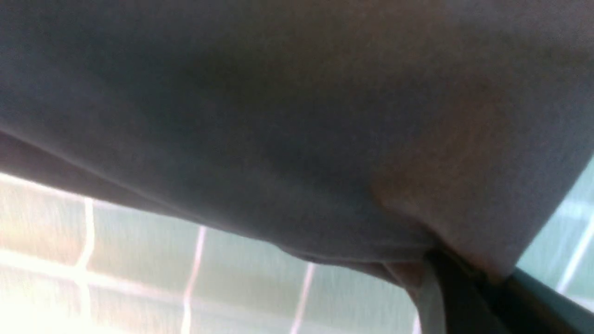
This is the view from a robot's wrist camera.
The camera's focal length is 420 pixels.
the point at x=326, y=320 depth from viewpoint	7.3 in
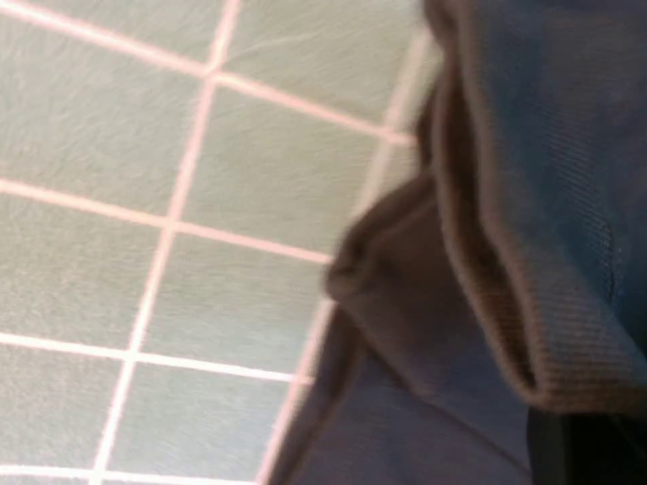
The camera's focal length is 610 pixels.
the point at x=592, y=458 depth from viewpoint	3.3 in
